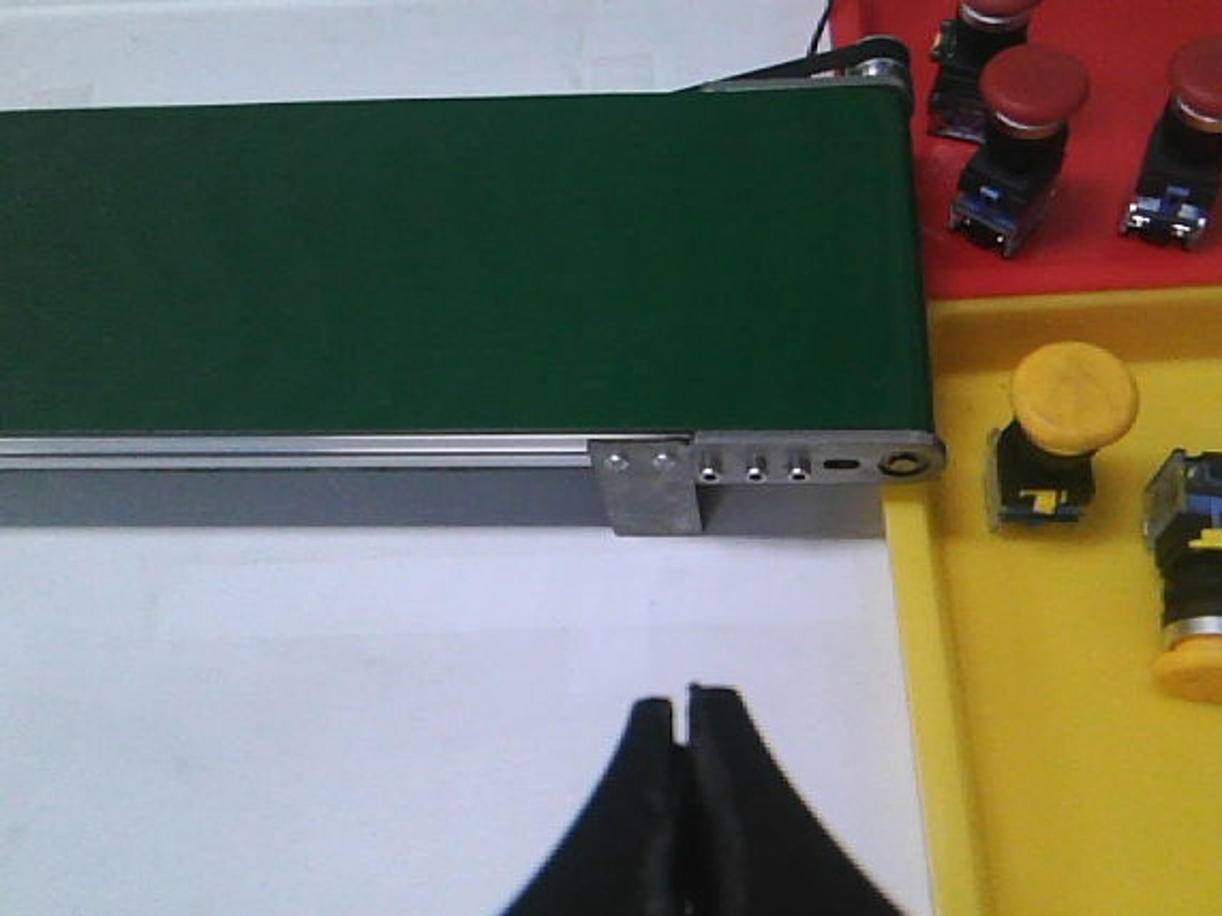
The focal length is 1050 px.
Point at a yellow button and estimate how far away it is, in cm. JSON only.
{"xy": [1073, 390], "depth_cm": 32.4}
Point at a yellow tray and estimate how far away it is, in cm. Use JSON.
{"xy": [1152, 857], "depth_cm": 33.2}
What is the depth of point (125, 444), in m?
0.35
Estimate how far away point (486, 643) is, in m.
0.39
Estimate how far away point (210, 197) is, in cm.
39.8
